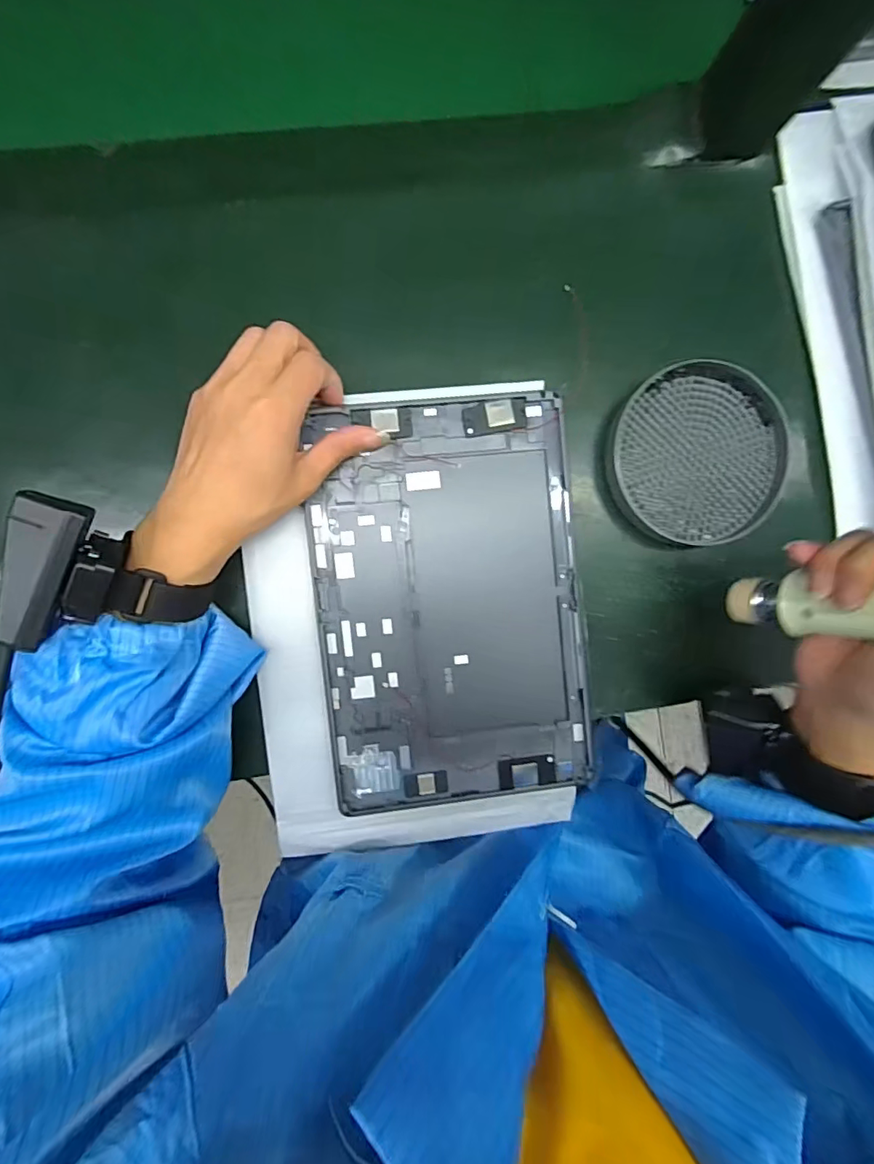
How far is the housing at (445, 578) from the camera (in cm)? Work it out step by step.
Opposite edges: (423, 399), (469, 797)
Actual size ≈ 25.6 cm
Apparent size = √((469 − 423)² + (797 − 399)²) = 401 px
Focal length ≈ 510 px
Depth = focal length × actual size / apparent size = 510 × 25.6 / 401 = 32.6 cm
